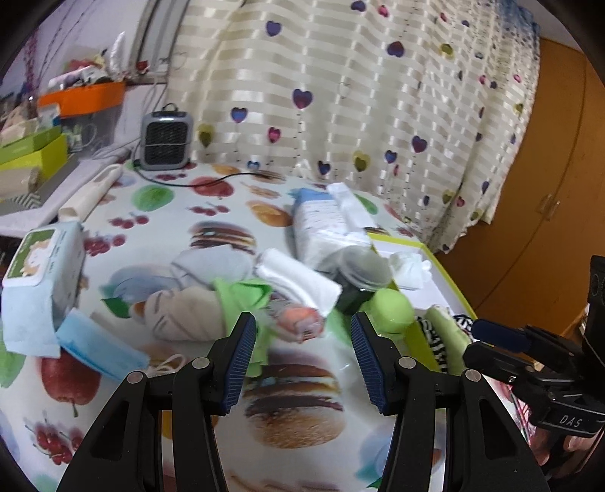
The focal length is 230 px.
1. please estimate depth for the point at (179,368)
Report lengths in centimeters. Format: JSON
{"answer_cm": 16.3}
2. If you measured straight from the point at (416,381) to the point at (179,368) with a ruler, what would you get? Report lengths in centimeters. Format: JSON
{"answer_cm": 18.2}
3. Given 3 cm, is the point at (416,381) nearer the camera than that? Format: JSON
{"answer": false}
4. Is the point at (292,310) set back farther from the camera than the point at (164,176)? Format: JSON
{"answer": false}
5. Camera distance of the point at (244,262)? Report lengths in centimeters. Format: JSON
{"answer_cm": 22.9}
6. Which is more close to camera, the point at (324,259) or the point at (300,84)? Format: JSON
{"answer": "point at (324,259)"}
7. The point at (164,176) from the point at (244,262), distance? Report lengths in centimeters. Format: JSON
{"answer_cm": 34.6}
